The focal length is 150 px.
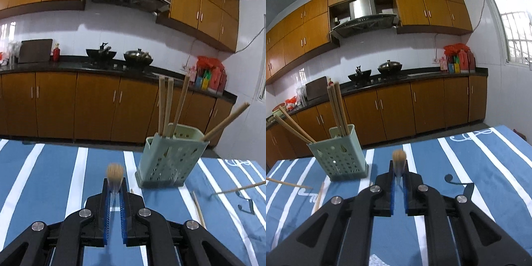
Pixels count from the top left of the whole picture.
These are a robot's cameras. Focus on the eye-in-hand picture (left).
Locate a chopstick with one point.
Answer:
(114, 173)

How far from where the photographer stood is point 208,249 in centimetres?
4.6

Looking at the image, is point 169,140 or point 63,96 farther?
point 63,96

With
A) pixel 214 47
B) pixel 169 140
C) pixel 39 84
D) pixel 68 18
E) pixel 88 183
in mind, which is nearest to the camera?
pixel 169 140

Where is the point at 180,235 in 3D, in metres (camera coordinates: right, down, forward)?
(0.025, 0.049, 0.060)

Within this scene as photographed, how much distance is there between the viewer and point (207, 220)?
28.5 centimetres

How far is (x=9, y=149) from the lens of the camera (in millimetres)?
328

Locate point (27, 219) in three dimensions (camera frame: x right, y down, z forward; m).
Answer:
(-0.183, 0.152, 0.191)

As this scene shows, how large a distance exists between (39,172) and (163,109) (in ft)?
0.979

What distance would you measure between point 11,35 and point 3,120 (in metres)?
1.133

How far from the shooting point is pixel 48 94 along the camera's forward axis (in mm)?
1187

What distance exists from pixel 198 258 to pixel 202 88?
209.5 centimetres

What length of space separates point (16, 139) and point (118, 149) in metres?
1.133

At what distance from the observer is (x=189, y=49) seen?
1.836m

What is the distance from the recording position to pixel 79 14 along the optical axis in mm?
1324

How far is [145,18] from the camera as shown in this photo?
1.526 meters

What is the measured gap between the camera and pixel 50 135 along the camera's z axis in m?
1.383

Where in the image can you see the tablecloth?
[21,181]

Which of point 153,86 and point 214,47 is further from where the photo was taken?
point 214,47
